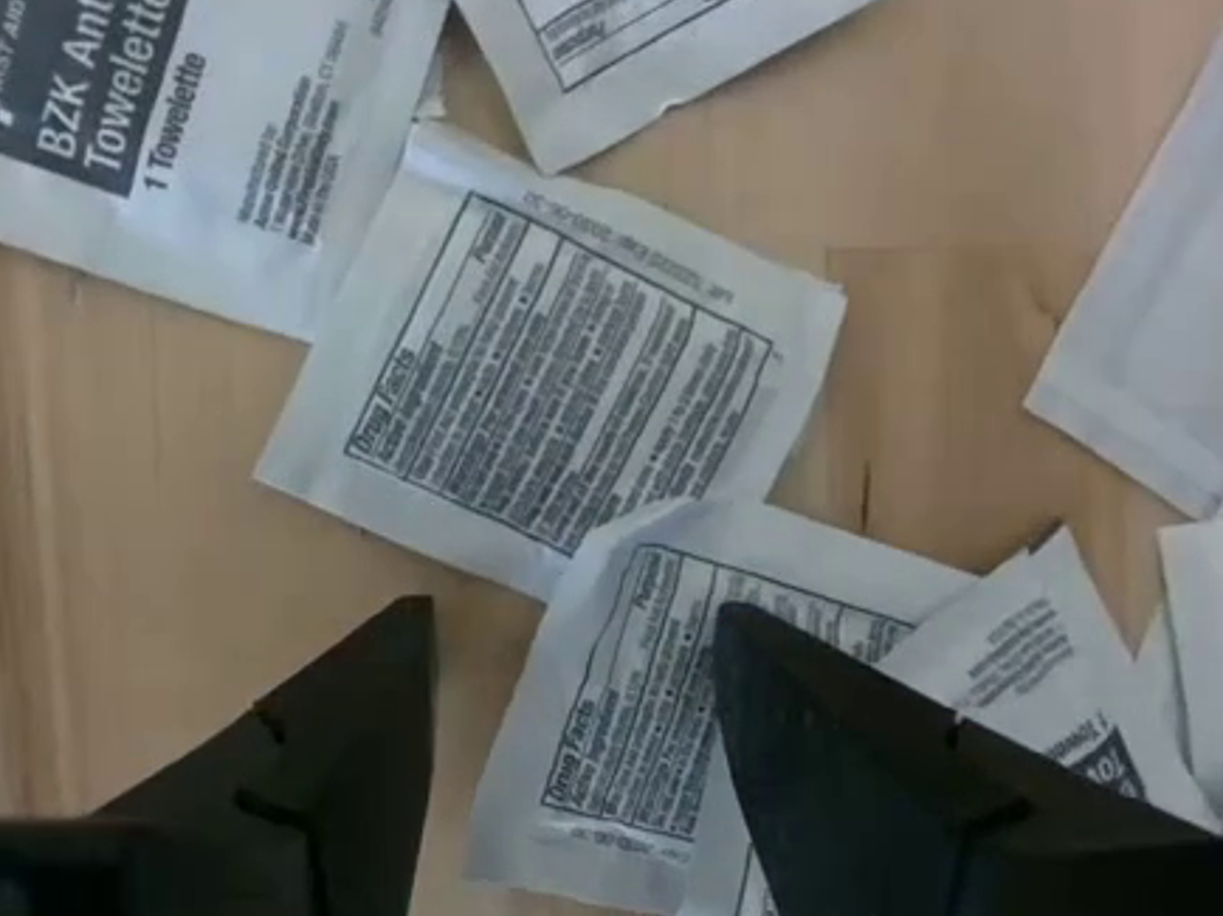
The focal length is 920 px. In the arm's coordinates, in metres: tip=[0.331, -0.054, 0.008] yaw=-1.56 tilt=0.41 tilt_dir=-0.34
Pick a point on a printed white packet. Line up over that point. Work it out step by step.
Printed white packet: pixel (545, 387)
Going straight down, the gripper lands at: (571, 632)
Gap right in the picture ≈ -0.004 m
Gap up in the picture ≈ 0.030 m
Picture right, in the arm's axes = (cos(yaw), sin(yaw)) = (cos(-1.56), sin(-1.56)) = (0.011, -1.000)
Picture up, in the arm's axes = (-sin(yaw), cos(yaw)) = (1.000, 0.011)
Move = gap right × picture right + gap up × picture up = -0.004 × (0.011, -1.000) + 0.030 × (1.000, 0.011) = (0.030, 0.004) m
New position = tip + move = (0.331, -0.054) + (0.030, 0.004) = (0.361, -0.050) m
Length of the move = √(0.030² + 0.004²) = 0.030 m
Lined up to begin with (within 0.02 m)? 0.030 ≥ 0.02, so no
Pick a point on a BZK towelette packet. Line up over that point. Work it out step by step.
BZK towelette packet: pixel (139, 119)
Going straight down, the gripper lands at: (571, 632)
Gap right in the picture ≈ -0.051 m
Gap up in the picture ≈ 0.060 m
Picture right, in the arm's axes = (cos(yaw), sin(yaw)) = (cos(-1.56), sin(-1.56)) = (0.011, -1.000)
Picture up, in the arm's axes = (-sin(yaw), cos(yaw)) = (1.000, 0.011)
Move = gap right × picture right + gap up × picture up = -0.051 × (0.011, -1.000) + 0.060 × (1.000, 0.011) = (0.059, 0.052) m
New position = tip + move = (0.331, -0.054) + (0.059, 0.052) = (0.390, -0.002) m
Length of the move = √(0.059² + 0.052²) = 0.079 m
Lined up to begin with (within 0.02 m)? 0.079 ≥ 0.02, so no
